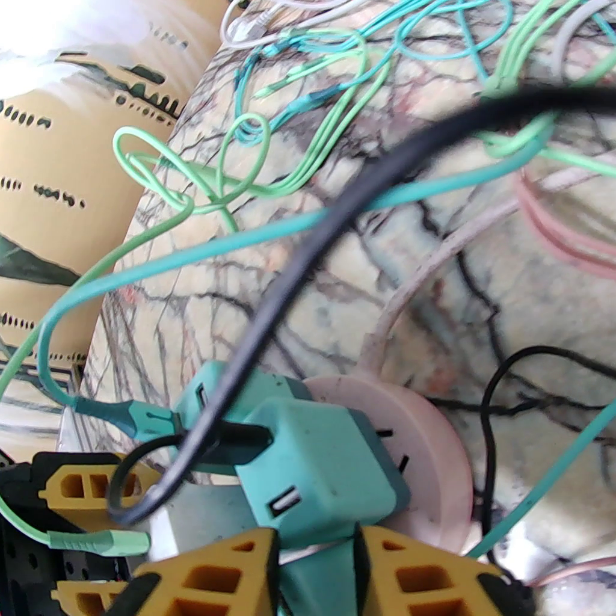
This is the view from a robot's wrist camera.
Which direction, right or left, must x grow across the image so that the teal plug at pixel [315, 575] gets a smaller x than the pink socket at pixel [438, 458]? Right
Pushing the pink socket at pixel [438, 458] in a straight line until it touches the teal plug at pixel [315, 575]: which way does the pink socket at pixel [438, 458] travel in the camera's view, right or left? Left
With y growing downward, would a filter keeping objects whose y is greater than the y of the teal plug at pixel [315, 575] keep the pink socket at pixel [438, 458]? No
Sorting the teal plug at pixel [315, 575] and the pink socket at pixel [438, 458] by pixel row counted from the top, largest first, which ends up first in the list: the teal plug at pixel [315, 575] or the pink socket at pixel [438, 458]? The teal plug
